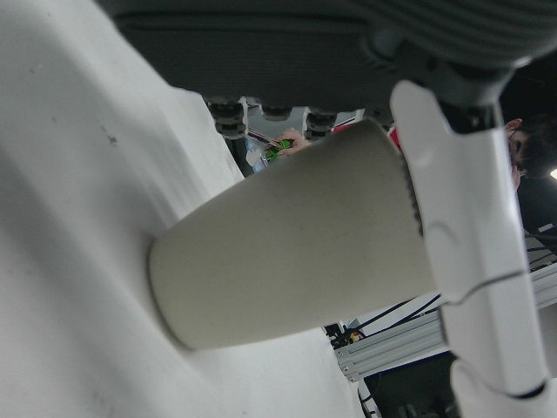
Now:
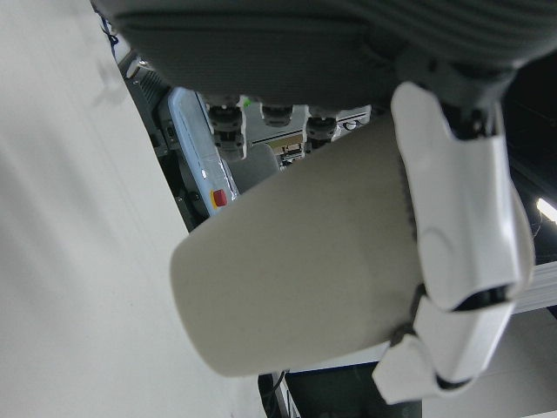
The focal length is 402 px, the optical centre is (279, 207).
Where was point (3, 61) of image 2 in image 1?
[212, 190]
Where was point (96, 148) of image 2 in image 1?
hidden
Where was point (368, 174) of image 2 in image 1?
moved
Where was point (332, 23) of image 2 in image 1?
on the gripper
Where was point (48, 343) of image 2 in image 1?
[296, 401]
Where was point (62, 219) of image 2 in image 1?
hidden
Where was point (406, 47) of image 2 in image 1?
on the gripper
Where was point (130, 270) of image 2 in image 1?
hidden
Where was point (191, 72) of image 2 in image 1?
on the gripper
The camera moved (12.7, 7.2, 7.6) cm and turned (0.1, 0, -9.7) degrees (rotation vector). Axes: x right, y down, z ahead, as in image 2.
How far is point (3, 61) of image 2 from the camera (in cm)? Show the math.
In image 1: (212, 190)
Lens distortion: small
Corrected for the turn = (212, 190) rotated by (-0.1, 0, 9.7) degrees = (216, 180)
Shift in x = 216 - 3 = 213 px
Pixels from centre = 216 - 279 = -63 px
Depth = (focal length · move right - pixels from centre · move ahead) / shift = (402 · 12.7 - (-63) · 7.6) / 213 = (5105.4 - (-478.8)) / 213 = 5584.2 / 213 = 26.2 cm
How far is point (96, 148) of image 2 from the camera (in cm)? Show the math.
In image 1: hidden, so can't triangulate
Estimated depth ≈ 35.5 cm
